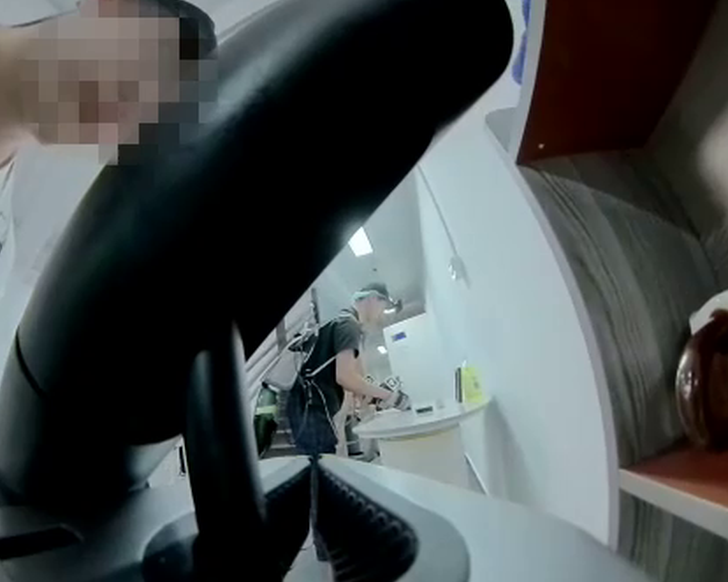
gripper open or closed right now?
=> Closed, tips look together
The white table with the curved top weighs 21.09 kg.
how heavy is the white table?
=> 21.09 kg
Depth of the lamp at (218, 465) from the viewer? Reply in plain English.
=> The camera's distance to the lamp at (218, 465) comes out to 4.9 cm.
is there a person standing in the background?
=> Yes, someone is standing in the background.
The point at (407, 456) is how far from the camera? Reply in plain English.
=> From the viewpoint of this photo, the point at (407, 456) is 72.4 cm away.
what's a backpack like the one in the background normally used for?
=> Carrying things on your back
